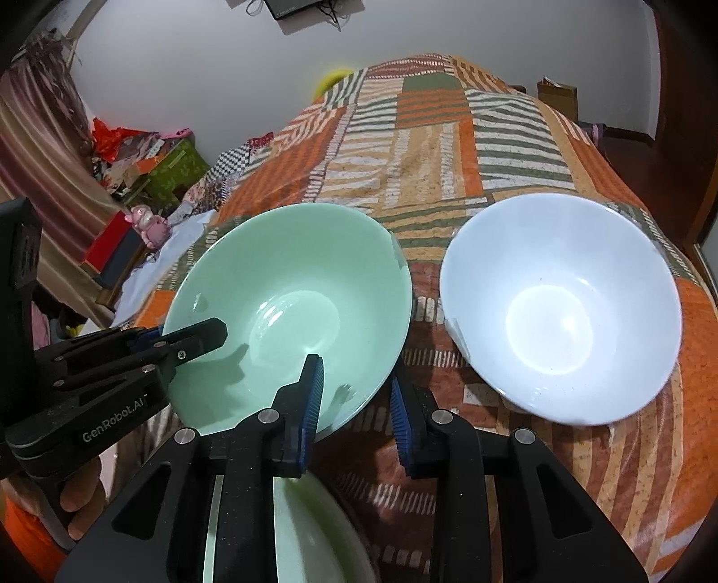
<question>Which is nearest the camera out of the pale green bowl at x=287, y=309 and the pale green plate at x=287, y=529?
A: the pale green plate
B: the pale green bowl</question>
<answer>A</answer>
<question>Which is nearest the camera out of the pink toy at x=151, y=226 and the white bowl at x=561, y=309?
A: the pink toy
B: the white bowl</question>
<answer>B</answer>
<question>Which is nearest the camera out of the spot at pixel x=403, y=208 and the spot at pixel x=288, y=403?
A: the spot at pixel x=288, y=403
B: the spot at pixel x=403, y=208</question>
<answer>A</answer>
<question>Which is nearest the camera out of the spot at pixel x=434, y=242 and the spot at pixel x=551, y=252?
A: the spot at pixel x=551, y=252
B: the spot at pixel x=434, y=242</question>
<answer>A</answer>
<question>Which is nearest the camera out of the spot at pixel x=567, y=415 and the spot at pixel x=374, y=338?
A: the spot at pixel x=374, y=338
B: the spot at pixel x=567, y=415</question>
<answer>B</answer>
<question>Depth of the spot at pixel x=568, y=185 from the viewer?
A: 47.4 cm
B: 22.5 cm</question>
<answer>B</answer>
